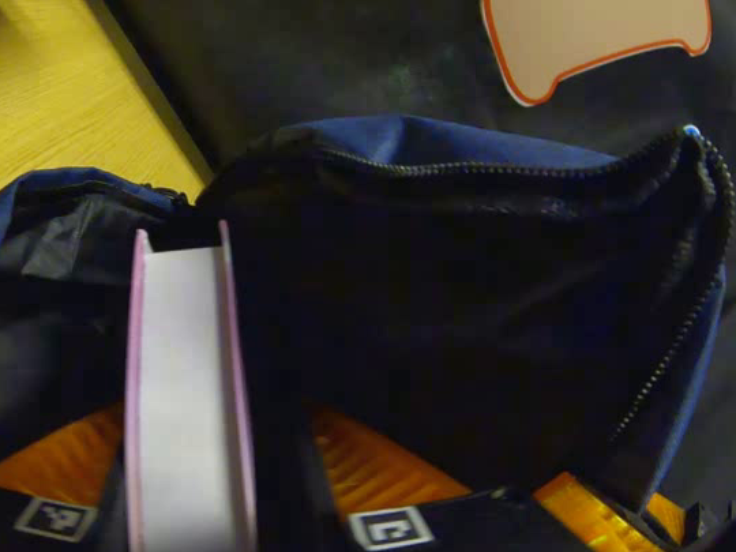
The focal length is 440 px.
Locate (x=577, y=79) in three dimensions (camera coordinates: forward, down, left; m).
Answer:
(0.359, -0.199, -0.225)

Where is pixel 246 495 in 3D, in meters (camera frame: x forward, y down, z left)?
(0.094, 0.063, 0.025)

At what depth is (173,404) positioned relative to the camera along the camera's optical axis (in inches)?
4.12

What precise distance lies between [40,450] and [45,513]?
0.03 metres

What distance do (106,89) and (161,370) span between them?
30.7 centimetres

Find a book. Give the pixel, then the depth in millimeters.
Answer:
[192,424], 102 millimeters

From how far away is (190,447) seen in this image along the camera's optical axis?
98 mm

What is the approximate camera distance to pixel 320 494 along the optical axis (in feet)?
0.30

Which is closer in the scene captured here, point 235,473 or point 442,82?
point 235,473

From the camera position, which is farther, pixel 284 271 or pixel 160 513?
pixel 284 271

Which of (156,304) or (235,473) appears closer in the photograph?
(235,473)

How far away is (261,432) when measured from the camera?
113 mm

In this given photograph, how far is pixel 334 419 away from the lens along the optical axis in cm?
12.9

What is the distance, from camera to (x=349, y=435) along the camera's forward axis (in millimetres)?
121

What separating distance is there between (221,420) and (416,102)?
36.2 cm

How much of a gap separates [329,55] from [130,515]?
0.38 metres

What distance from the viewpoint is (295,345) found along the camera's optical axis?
0.14 m

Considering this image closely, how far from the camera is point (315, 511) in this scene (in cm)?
8.6

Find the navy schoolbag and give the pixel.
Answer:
(454, 289)
